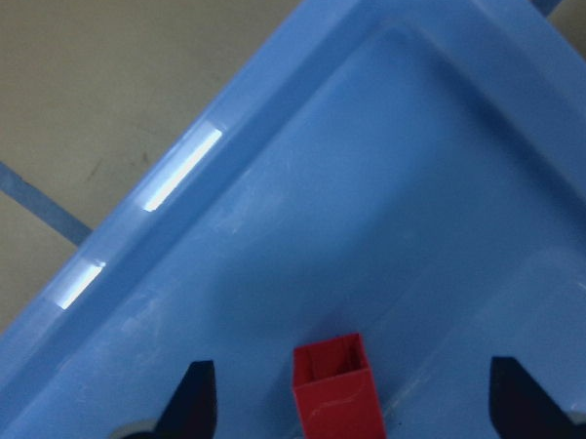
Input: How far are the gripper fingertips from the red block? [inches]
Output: 0.5 inches
